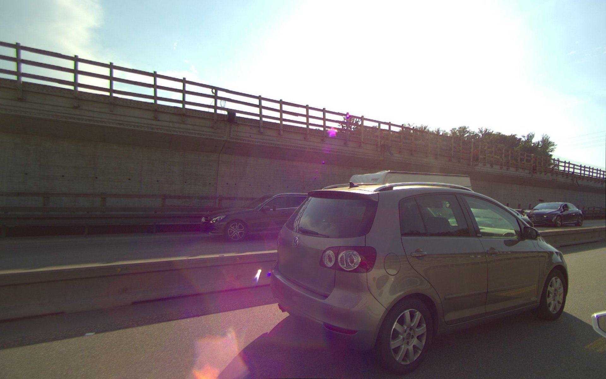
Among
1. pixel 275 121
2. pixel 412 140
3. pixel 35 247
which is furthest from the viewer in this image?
pixel 412 140

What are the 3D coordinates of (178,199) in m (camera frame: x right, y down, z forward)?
(-6.00, 0.34, 14.68)

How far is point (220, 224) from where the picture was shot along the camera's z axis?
9.28 meters

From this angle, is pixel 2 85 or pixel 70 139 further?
pixel 70 139

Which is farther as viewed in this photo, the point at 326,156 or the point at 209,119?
the point at 326,156

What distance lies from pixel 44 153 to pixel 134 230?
15.9 feet

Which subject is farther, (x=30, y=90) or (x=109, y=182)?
(x=109, y=182)

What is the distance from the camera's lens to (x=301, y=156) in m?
17.8

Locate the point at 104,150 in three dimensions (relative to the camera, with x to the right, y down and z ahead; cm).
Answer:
(-850, -169, 1316)

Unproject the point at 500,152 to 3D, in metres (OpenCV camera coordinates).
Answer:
(17.13, -3.31, 27.23)

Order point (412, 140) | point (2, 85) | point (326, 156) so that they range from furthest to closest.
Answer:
point (412, 140), point (326, 156), point (2, 85)

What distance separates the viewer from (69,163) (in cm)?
1258

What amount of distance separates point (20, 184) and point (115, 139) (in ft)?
12.0

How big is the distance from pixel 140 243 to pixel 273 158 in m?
9.78

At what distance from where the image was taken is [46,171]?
12.2 m

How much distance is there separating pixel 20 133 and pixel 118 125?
337 centimetres

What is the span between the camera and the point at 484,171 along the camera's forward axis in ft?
86.8

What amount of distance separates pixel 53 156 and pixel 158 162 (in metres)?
3.77

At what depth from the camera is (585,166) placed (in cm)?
3793

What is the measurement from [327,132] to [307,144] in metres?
1.55

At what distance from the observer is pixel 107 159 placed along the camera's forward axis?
43.4 ft

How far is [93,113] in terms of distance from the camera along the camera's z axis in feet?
39.6

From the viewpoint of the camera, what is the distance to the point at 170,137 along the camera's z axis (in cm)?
1389
